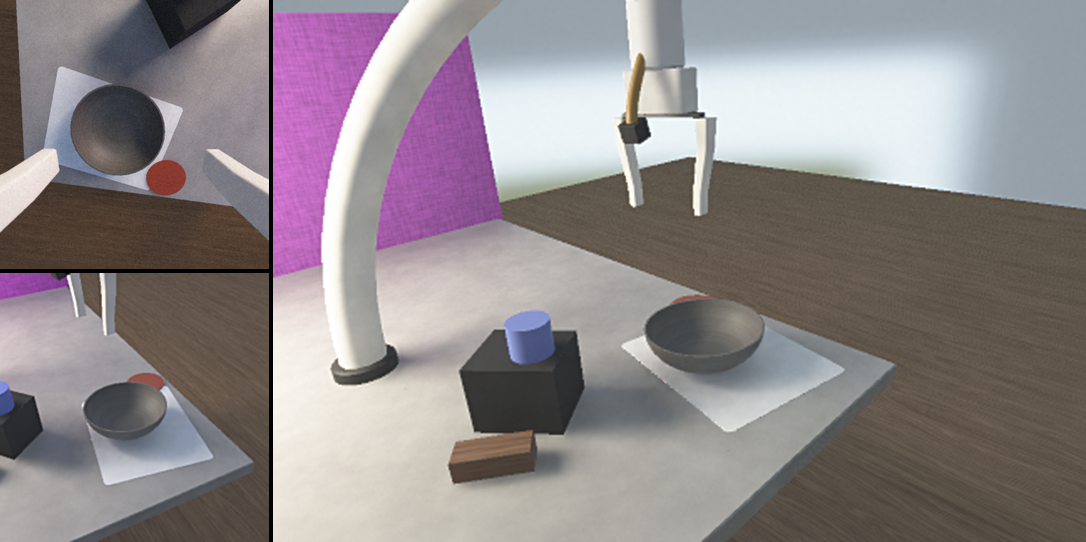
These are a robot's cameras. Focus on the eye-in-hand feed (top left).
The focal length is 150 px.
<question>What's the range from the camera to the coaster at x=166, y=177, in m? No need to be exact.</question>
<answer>Roughly 0.37 metres</answer>
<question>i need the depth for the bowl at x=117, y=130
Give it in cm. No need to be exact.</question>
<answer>Roughly 34 centimetres</answer>
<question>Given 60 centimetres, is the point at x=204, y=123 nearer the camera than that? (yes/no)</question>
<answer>Yes</answer>
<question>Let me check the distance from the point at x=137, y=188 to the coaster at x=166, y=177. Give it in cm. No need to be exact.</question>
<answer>Roughly 8 centimetres</answer>
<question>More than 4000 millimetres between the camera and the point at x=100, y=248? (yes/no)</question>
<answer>No</answer>
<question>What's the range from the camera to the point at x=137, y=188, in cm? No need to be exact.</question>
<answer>Roughly 38 centimetres</answer>
